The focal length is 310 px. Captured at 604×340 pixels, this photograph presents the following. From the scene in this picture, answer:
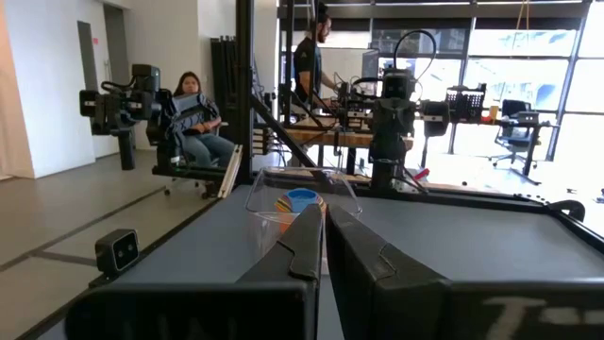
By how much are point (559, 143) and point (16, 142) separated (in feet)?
23.920

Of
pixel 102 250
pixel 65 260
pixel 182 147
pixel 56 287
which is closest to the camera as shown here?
pixel 102 250

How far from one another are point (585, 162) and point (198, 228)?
5667mm

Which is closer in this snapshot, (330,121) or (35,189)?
(330,121)

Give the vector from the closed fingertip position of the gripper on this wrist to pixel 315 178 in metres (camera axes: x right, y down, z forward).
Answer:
(0.025, 0.000, 0.674)

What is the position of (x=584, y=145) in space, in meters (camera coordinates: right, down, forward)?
(4.044, -0.369, 4.348)

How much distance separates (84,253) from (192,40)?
346.1 cm

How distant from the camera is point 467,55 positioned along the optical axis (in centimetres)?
488.0

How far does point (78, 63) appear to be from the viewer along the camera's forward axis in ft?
13.848

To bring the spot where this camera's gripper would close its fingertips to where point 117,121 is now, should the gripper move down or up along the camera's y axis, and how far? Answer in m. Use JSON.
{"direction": "up", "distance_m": 0.137}

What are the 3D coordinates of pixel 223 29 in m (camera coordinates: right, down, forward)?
(-1.318, -2.386, 5.140)

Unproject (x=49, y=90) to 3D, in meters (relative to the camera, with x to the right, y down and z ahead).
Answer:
(-3.207, -1.037, 3.869)

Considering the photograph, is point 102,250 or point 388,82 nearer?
point 102,250

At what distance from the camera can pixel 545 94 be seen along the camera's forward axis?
4.600 m

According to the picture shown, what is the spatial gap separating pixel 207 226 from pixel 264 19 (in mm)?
4694

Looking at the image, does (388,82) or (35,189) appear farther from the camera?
(35,189)

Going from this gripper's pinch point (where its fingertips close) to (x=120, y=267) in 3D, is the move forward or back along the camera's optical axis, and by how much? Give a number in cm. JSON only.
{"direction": "forward", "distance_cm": 29.1}

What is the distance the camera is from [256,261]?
0.454m

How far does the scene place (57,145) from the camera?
4014 millimetres

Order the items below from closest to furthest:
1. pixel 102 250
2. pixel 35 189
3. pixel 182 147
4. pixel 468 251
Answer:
pixel 102 250
pixel 468 251
pixel 182 147
pixel 35 189

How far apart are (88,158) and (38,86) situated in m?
1.128

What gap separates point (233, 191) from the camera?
770mm

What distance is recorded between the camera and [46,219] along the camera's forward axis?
112.69 inches

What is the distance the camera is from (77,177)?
4.124 metres

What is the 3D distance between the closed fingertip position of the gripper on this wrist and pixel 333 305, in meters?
0.294

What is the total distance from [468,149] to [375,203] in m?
4.650

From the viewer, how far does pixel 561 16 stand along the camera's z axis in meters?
4.373
